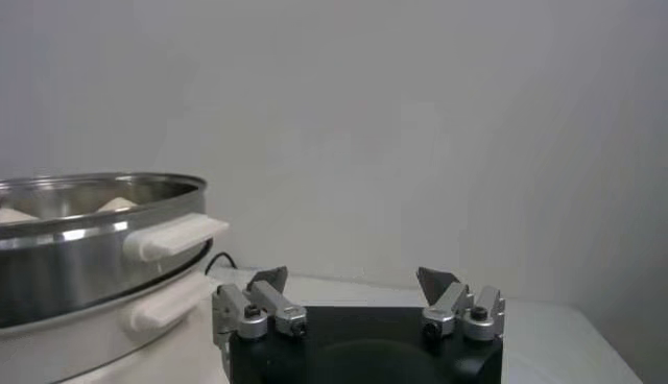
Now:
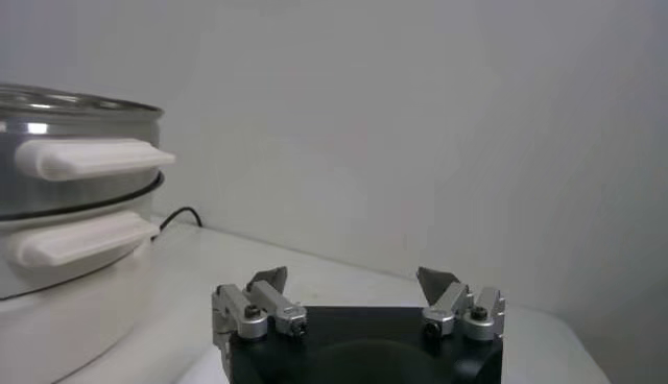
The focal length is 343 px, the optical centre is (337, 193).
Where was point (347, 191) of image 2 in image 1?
[364, 219]
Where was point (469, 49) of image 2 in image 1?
[454, 83]
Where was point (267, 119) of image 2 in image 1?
[284, 165]
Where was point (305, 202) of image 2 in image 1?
[328, 234]
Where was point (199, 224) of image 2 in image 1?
[234, 266]
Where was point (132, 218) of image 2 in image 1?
[200, 278]
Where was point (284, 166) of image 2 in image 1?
[304, 204]
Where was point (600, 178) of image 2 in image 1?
[588, 180]
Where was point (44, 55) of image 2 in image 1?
[79, 134]
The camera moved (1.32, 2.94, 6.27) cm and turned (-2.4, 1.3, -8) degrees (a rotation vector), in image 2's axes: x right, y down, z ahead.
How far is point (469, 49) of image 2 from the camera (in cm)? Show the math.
Same point in image 1: (454, 83)
Lens distortion: small
Corrected for the turn = (454, 83) rotated by (2.4, -1.3, 8) degrees = (462, 85)
Parallax in y = 85 - 49 = 36 px
Pixels from centre = 85 - 193 = -108 px
Depth = (focal length * move down - pixels from centre * move ahead) / parallax = (343 * 2.94 - (-108) * 6.27) / 36 = (1008.42 - (-677.16)) / 36 = 1685.58 / 36 = 46.8 cm
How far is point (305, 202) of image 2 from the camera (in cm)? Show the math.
Same point in image 1: (328, 234)
Lens distortion: small
Corrected for the turn = (328, 234) rotated by (2.4, -1.3, 8) degrees = (316, 217)
Parallax in y = 217 - 202 = 15 px
Pixels from centre = 217 - 193 = 24 px
Depth = (focal length * move down - pixels from centre * move ahead) / parallax = (343 * 2.94 - 24 * 6.27) / 15 = (1008.42 - 150.48) / 15 = 857.94 / 15 = 57.2 cm
